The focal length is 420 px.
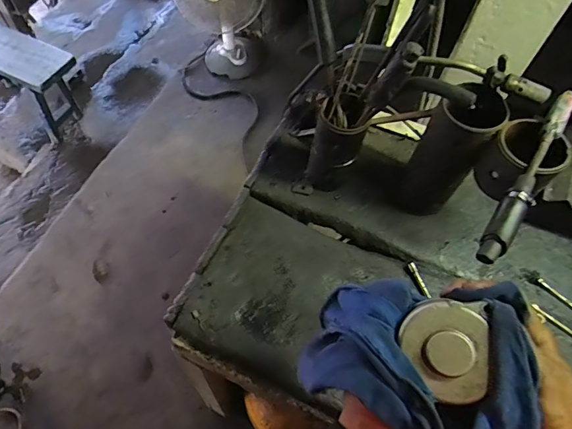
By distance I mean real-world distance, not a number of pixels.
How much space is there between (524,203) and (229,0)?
1.988 meters

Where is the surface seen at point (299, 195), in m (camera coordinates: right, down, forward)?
(0.024, -0.036, 0.818)

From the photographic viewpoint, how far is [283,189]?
0.820m

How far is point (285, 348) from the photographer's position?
27.01 inches

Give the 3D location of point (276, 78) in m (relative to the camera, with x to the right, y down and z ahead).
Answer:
(-0.056, -0.727, 2.269)

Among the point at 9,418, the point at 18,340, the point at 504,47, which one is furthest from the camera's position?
the point at 18,340

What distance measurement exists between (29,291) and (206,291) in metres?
1.291

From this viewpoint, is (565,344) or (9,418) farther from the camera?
(9,418)

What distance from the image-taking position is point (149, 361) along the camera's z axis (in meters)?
1.448

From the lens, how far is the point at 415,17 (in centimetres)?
55.0

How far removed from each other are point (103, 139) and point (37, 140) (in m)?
0.398

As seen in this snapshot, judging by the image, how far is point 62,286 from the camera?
5.363 feet

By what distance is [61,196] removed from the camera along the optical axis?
2167mm

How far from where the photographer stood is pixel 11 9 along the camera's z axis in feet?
7.328

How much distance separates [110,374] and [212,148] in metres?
1.080

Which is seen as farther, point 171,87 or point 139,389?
point 171,87

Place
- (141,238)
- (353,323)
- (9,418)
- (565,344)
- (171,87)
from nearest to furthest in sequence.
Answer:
1. (353,323)
2. (565,344)
3. (9,418)
4. (141,238)
5. (171,87)

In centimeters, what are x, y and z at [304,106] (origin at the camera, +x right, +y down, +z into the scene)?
(3.7, -22.8, 90.6)

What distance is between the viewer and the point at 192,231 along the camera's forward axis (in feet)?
6.007

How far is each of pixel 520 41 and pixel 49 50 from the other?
211.0cm

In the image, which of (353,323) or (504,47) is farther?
(504,47)

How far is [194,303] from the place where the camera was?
2.276 ft

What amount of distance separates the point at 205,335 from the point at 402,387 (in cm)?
40.3
